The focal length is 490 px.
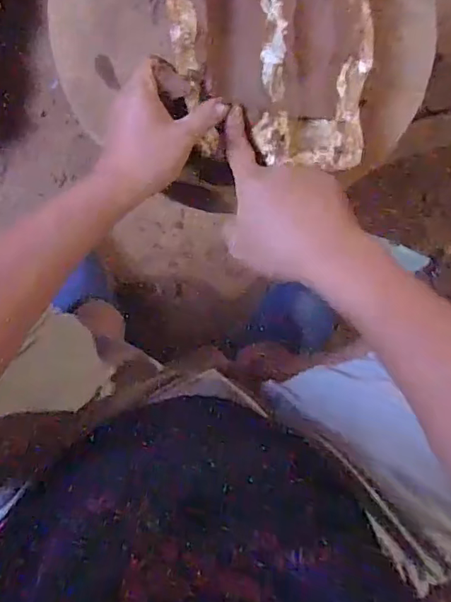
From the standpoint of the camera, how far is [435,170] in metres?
0.89

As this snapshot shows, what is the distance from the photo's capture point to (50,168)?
0.70 meters

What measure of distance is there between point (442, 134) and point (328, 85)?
1.677 ft

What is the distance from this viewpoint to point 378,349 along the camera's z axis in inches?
15.92

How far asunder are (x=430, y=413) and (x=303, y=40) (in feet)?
1.10

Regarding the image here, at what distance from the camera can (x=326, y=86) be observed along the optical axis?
45.3 centimetres

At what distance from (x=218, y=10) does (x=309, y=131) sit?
0.465ft

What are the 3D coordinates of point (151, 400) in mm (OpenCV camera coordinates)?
(-75, 86, 484)

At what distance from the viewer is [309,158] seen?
0.46 meters

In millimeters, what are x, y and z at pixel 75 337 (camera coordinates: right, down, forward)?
(-143, 28, 453)

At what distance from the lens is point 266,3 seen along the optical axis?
1.388 feet

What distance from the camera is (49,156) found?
0.69m

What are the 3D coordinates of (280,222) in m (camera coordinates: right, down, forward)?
(0.042, -0.070, 0.412)

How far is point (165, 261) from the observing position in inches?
30.08

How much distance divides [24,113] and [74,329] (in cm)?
41.0

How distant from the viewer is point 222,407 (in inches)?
19.83
